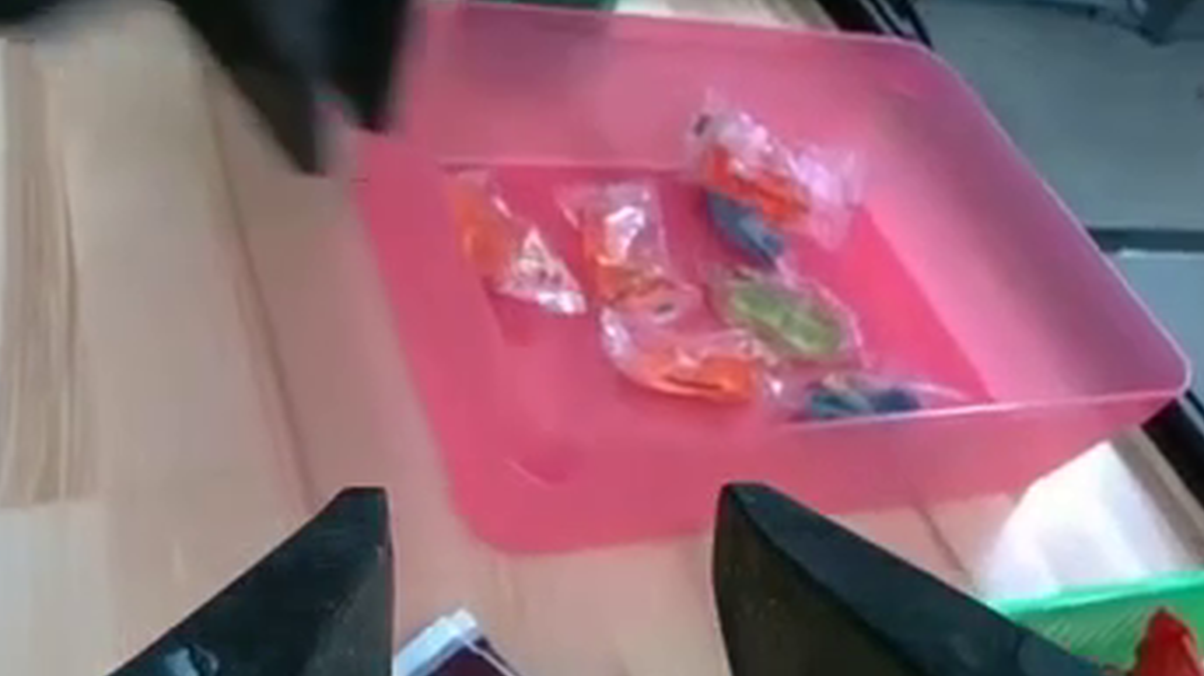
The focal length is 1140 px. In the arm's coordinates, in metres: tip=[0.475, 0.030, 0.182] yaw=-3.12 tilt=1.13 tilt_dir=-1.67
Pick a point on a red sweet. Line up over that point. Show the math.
Red sweet: pixel (1170, 660)
Spot straight below the gripper: below the picture
Offset right in the picture ≈ 0.233 m
Offset up in the picture ≈ 0.096 m
Picture right, in the arm's axes = (cos(yaw), sin(yaw)) = (cos(-3.12), sin(-3.12)) = (-1.000, -0.022)
Picture up, in the arm's axes = (-sin(yaw), cos(yaw)) = (0.022, -1.000)
Move = offset right × picture right + offset up × picture up = 0.233 × (-1.000, -0.022) + 0.096 × (0.022, -1.000) = (-0.231, -0.101) m
Goal = tip + move = (0.475, 0.030) + (-0.231, -0.101) = (0.244, -0.071) m
Distance to move = √((-0.231)² + (-0.101)²) = 0.252 m
Lined up already (within 0.02 m)? 0.252 ≥ 0.02, so no
